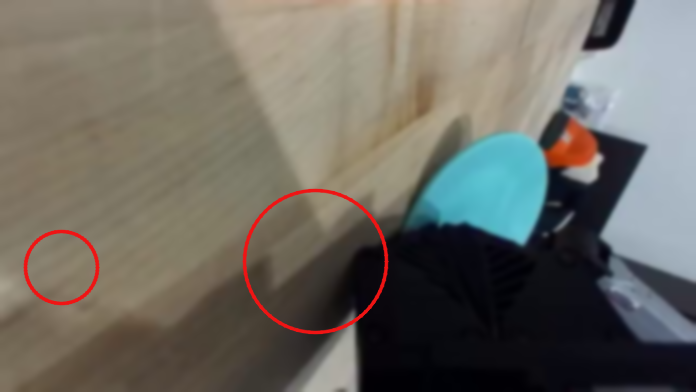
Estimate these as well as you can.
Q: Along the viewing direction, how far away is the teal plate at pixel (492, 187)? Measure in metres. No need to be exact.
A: 0.21
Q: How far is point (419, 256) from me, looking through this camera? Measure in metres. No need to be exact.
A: 0.16
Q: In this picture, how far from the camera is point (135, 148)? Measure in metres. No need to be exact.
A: 0.06
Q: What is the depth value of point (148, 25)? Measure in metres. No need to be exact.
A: 0.05
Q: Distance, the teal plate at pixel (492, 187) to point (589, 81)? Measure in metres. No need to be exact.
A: 2.33
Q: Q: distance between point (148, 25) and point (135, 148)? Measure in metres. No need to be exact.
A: 0.02
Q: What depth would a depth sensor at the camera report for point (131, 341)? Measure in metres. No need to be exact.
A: 0.07
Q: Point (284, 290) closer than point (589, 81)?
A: Yes
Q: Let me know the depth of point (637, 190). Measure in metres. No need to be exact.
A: 2.12
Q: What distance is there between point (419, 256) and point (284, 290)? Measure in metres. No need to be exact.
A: 0.07
